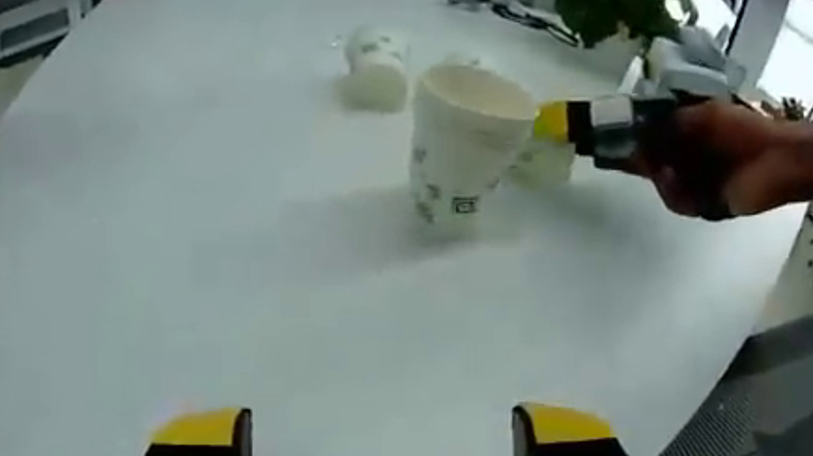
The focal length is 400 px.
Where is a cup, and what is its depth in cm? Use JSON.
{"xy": [471, 129], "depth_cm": 20.5}
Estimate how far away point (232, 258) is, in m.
0.236
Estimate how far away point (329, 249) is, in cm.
25.3
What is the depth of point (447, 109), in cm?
20.5
